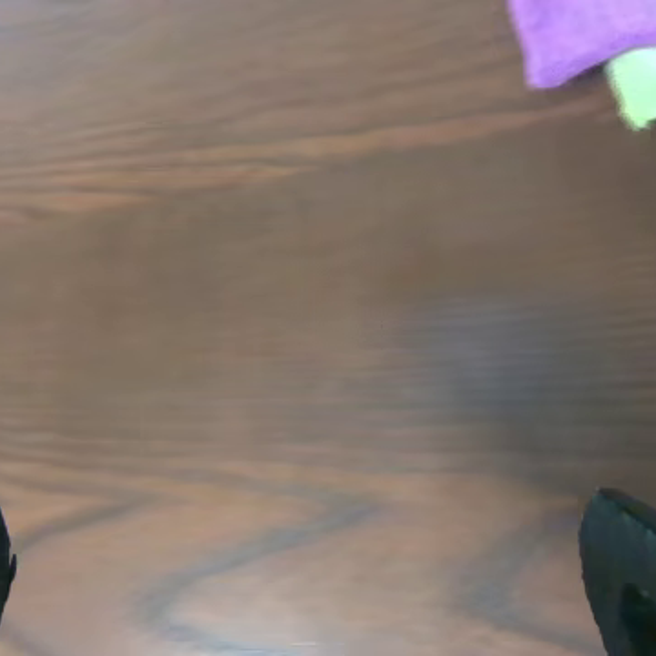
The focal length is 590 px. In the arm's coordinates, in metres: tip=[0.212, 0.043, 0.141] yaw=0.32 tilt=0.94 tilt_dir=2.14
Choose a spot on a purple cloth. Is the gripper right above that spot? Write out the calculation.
Purple cloth: at (574, 33)
Where the gripper would land: (412, 591)
Gap right in the image ≈ 0.105 m
Gap up in the image ≈ 0.247 m
Image right, in the arm's axes = (cos(yaw), sin(yaw)) = (cos(0.32), sin(0.32)) = (0.949, 0.315)
Image up, in the arm's axes = (-sin(yaw), cos(yaw)) = (-0.315, 0.949)
Move = gap right · image right + gap up · image up = 0.105 · (0.949, 0.315) + 0.247 · (-0.315, 0.949) = (0.022, 0.267) m
Target = tip + move = (0.212, 0.043) + (0.022, 0.267) = (0.234, 0.310) m
Distance to move = √(0.022² + 0.267²) = 0.268 m
Lined up (within 0.02 m)? 0.268 ≥ 0.02, so no
